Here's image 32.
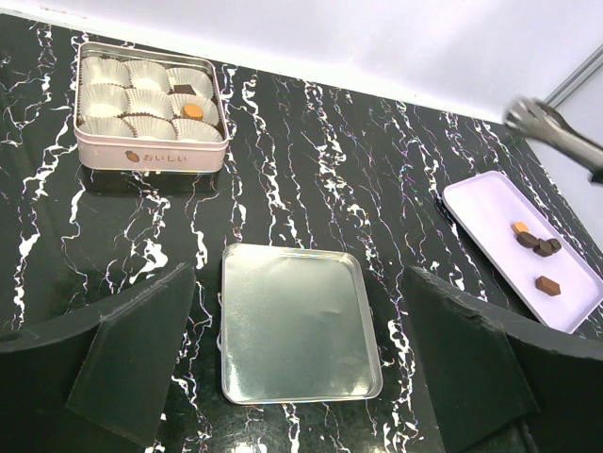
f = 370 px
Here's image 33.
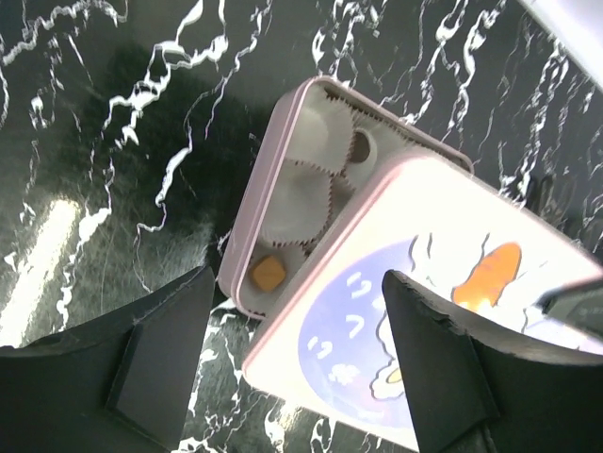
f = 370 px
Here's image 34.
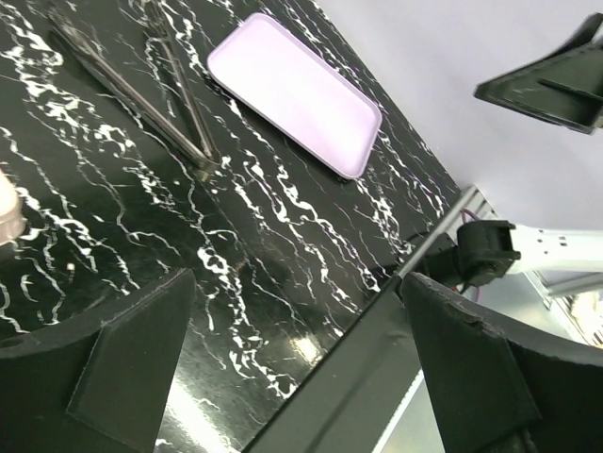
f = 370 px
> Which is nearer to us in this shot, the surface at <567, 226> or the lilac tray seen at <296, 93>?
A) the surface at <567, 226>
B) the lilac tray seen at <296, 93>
B
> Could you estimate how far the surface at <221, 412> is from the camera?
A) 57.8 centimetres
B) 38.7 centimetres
B
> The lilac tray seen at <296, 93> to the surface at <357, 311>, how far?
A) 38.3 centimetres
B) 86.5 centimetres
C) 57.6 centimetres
A
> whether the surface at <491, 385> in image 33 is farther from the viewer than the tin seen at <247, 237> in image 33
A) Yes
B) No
B
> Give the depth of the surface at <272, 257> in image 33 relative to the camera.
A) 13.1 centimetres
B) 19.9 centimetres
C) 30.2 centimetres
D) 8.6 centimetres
C
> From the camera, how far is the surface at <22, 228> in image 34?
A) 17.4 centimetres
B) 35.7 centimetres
B
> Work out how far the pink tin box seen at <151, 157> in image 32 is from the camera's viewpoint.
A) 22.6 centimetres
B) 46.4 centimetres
B
